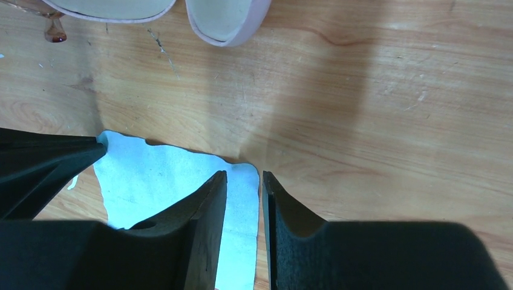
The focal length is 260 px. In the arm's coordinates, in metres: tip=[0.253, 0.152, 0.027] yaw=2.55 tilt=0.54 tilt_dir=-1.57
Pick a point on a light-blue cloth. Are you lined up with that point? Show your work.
Light-blue cloth: pixel (148, 174)
Going straight down, the gripper lands at: (250, 168)
Offset right in the image ≈ -0.080 m
Offset up in the image ≈ -0.021 m
Image right, in the arm's axes = (cos(yaw), sin(yaw)) = (cos(2.55), sin(2.55)) = (-0.830, 0.558)
Image up, in the arm's axes = (-sin(yaw), cos(yaw)) = (-0.558, -0.830)
Move = offset right × image right + offset up × image up = -0.080 × (-0.830, 0.558) + (-0.021) × (-0.558, -0.830) = (0.078, -0.027) m
Goal = tip + move = (0.253, 0.152) + (0.078, -0.027) = (0.331, 0.125) m
Distance to move = √(0.078² + (-0.027)²) = 0.083 m
Lined up (within 0.02 m)? 0.083 ≥ 0.02, so no
